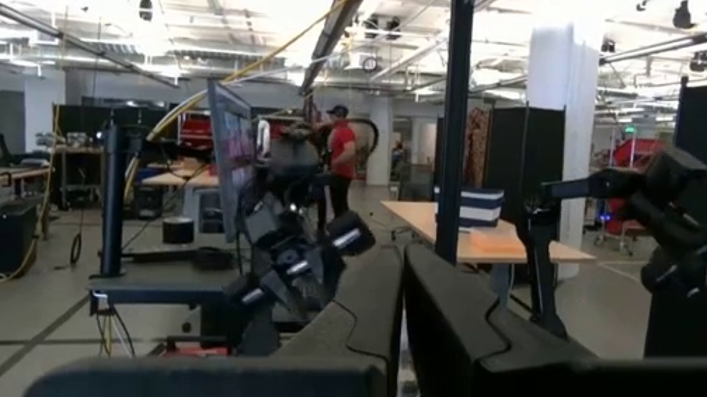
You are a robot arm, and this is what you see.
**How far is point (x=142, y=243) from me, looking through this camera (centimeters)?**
144.8

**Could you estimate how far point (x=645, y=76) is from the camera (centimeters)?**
481.0

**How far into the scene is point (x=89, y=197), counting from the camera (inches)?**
217.9

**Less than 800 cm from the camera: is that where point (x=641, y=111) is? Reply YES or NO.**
YES

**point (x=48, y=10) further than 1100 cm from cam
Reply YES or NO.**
NO

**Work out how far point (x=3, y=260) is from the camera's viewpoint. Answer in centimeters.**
368.0

